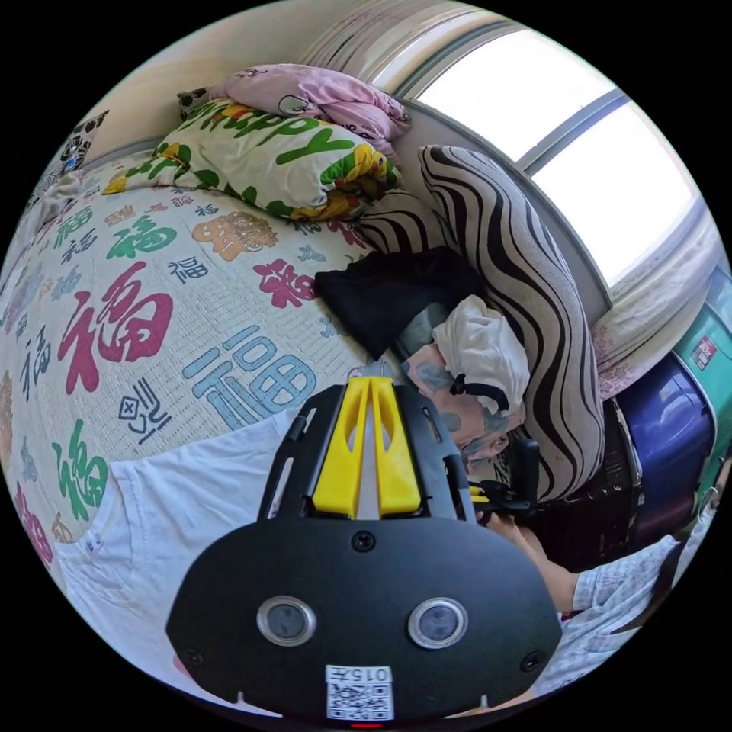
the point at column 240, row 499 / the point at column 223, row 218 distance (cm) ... 57.4
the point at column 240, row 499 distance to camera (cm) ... 19.3
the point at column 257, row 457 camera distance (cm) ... 22.5
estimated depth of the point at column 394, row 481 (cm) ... 6.7
